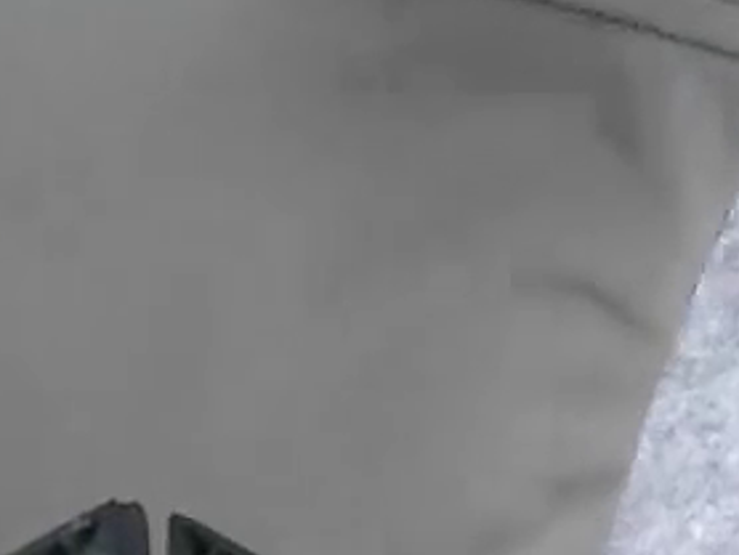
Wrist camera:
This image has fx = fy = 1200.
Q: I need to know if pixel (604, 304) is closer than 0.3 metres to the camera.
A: yes
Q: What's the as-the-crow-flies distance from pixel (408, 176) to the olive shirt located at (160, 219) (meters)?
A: about 0.045 metres
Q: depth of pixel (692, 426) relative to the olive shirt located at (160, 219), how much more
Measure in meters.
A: about 0.042 metres
